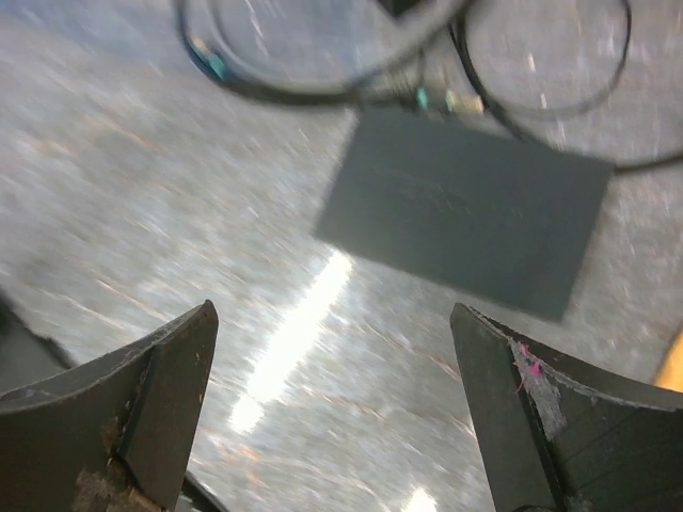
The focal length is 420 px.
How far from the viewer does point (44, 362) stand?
0.343 meters

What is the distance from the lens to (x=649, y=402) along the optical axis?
65 millimetres

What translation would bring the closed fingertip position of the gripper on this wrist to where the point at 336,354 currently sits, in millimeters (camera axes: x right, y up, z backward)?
(0, -45, -134)

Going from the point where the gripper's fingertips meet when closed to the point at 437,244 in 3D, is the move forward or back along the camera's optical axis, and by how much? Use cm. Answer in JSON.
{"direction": "forward", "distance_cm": 10.5}

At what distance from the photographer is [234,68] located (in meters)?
0.345

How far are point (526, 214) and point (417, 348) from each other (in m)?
0.106

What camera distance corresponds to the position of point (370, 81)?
310 mm

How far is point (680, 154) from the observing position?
248 mm

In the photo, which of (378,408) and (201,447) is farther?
(201,447)

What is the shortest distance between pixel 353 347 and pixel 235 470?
12.0 cm

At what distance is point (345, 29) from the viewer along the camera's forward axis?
0.324 m

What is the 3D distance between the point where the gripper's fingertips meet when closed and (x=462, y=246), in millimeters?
128

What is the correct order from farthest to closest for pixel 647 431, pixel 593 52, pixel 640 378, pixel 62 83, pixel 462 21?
pixel 62 83, pixel 462 21, pixel 593 52, pixel 640 378, pixel 647 431

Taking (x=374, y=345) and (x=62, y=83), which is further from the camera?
(x=62, y=83)

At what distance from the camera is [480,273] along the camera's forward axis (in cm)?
24.4

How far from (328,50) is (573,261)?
23.5 centimetres

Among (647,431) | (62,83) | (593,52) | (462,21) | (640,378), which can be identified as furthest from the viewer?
(62,83)

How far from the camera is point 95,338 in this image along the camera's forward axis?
13.24 inches

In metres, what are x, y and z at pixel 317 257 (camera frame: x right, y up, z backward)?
(-0.016, 0.000, -0.298)

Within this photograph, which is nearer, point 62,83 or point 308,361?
point 308,361

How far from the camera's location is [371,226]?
0.267m

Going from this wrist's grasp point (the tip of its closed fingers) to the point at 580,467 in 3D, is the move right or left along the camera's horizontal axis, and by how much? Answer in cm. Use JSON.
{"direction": "right", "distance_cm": 4.4}

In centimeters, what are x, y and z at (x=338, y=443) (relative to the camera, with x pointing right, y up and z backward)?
(-0.1, -12.2, -27.3)

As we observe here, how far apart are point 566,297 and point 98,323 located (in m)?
0.342

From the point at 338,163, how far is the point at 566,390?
22.5 centimetres

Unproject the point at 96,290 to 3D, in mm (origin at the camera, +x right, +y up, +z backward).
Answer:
(-202, -28, -344)

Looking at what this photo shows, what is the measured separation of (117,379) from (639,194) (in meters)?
0.289
